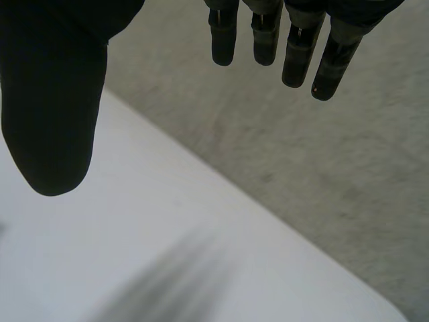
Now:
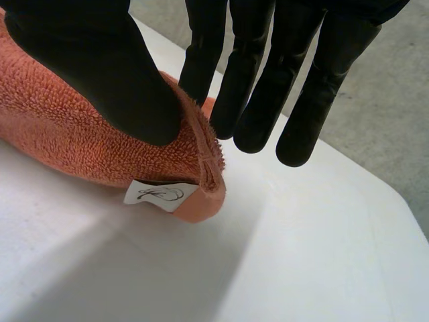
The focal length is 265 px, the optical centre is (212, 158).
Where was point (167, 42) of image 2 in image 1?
[186, 154]
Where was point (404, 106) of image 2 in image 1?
[401, 233]
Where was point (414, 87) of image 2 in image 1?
[408, 217]
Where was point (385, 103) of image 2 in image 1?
[384, 227]
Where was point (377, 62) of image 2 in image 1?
[374, 191]
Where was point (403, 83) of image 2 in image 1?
[398, 212]
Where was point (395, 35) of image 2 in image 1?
[387, 172]
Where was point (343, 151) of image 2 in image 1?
[347, 266]
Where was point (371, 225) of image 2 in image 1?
out of view
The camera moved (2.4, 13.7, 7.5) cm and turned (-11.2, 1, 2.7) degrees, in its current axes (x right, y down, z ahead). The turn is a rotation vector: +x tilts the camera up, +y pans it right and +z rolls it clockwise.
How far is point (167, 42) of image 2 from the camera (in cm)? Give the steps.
Same point in image 1: (186, 154)
Lens distortion: small
Corrected for the turn = (186, 154) rotated by (11.2, -1, -2.7) degrees = (179, 103)
Disparity in y = 103 − 42 = 61 px
Pixels from centre = 103 − 158 = -55 px
Depth = (focal length × move down − pixels from centre × move ahead) ÷ disparity = (265 × 13.7 − (-55) × 7.5) ÷ 61 = (3630.5 − (-412.5)) ÷ 61 = 4043 ÷ 61 = 66.3 cm
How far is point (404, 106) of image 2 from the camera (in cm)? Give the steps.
Same point in image 1: (401, 233)
Lens distortion: small
Corrected for the turn = (401, 233) rotated by (11.2, -1, -2.7) degrees = (390, 170)
Disparity in y = 170 − 106 = 64 px
Pixels from centre = 170 − 158 = 12 px
Depth = (focal length × move down − pixels from centre × move ahead) ÷ disparity = (265 × 13.7 − 12 × 7.5) ÷ 64 = (3630.5 − 90) ÷ 64 = 3540.5 ÷ 64 = 55.3 cm
